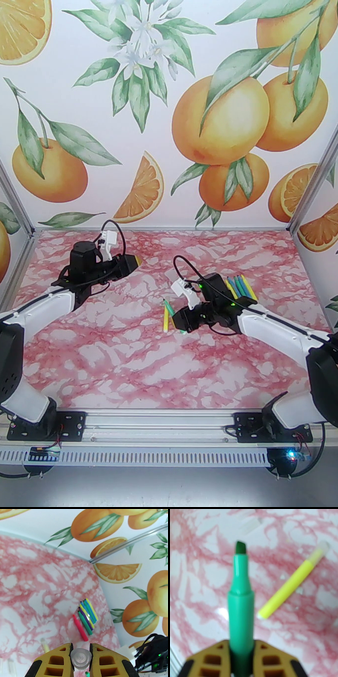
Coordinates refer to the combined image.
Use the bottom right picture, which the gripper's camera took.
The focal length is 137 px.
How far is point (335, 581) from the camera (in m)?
0.14
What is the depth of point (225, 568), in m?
0.22
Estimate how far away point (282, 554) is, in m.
0.18
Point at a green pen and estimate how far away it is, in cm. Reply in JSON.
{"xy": [240, 609], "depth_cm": 6.5}
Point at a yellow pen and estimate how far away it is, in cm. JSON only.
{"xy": [290, 584], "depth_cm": 16.0}
